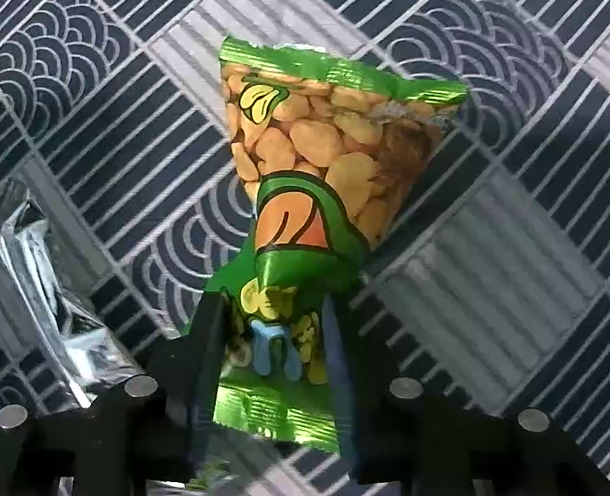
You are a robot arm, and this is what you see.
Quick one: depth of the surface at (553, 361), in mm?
155mm.
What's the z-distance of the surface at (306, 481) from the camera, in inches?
6.1in.
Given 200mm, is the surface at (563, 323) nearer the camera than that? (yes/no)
Yes.
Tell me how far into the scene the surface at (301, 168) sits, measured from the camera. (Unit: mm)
115mm.
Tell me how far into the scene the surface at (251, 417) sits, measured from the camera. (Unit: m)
0.119m.
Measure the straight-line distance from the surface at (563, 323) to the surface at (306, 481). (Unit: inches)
4.8in.
